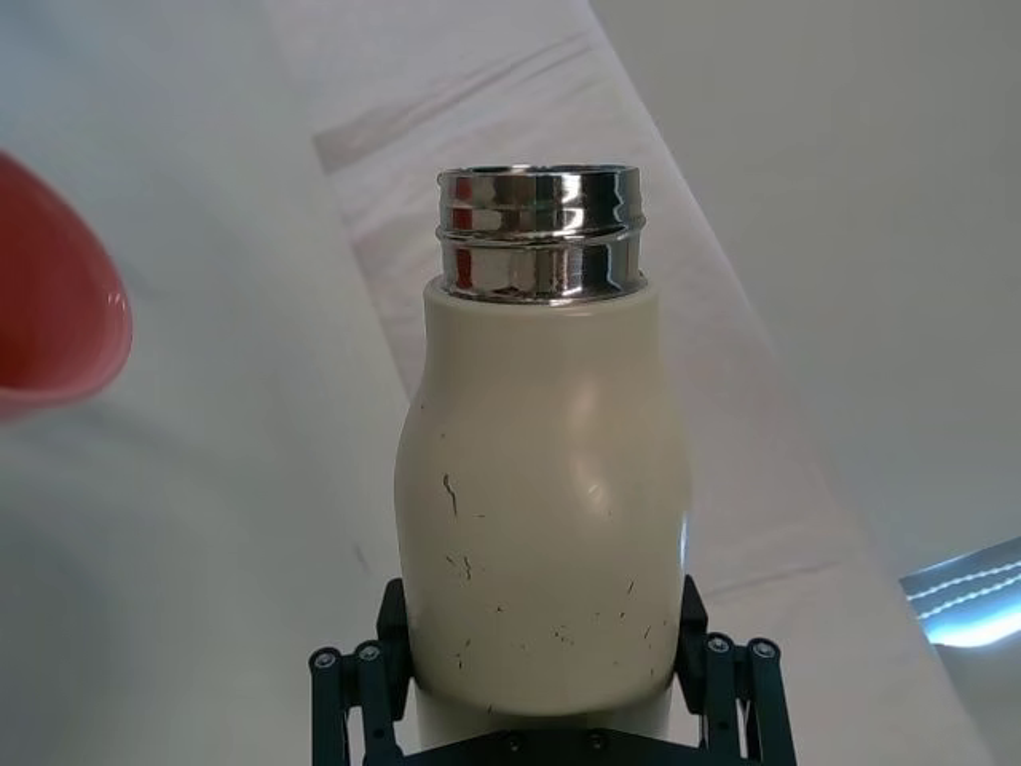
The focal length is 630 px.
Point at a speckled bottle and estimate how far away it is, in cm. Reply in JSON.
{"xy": [540, 482], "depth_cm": 12.1}
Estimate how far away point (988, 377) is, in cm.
64.6
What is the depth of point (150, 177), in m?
0.344
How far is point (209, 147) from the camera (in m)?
0.424
